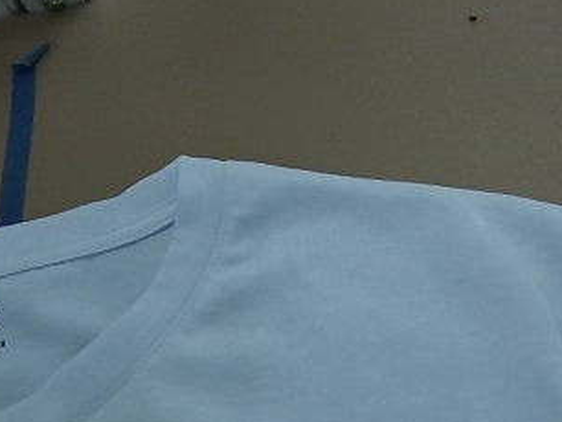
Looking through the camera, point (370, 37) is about 35.1 centimeters away.
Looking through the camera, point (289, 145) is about 32.4 centimeters away.
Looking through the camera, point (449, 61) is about 33.5 centimeters away.
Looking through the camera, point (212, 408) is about 26.2 centimeters away.
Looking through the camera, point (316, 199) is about 30.5 centimeters away.
